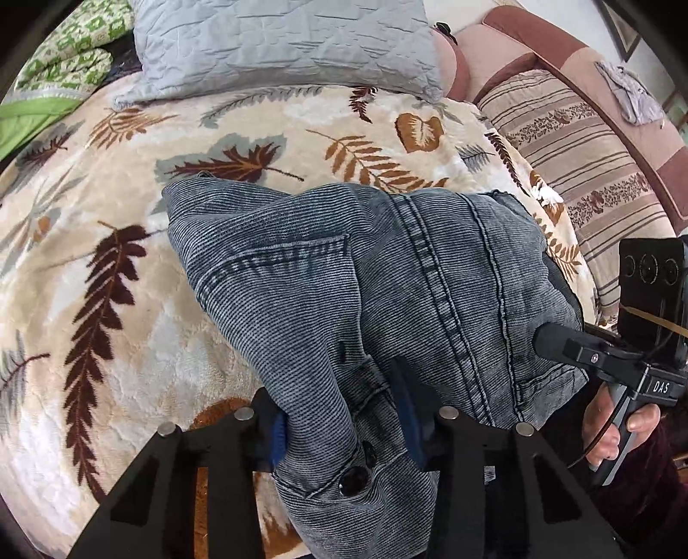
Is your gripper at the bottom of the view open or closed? My gripper is open, with a wide gap between its two jaws.
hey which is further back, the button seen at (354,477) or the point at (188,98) point at (188,98)
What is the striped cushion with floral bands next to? It is next to the bed or surface covered with the leaf-patterned fabric.
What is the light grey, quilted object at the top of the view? It looks like a pillow or cushion.
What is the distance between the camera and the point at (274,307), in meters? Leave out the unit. 0.097
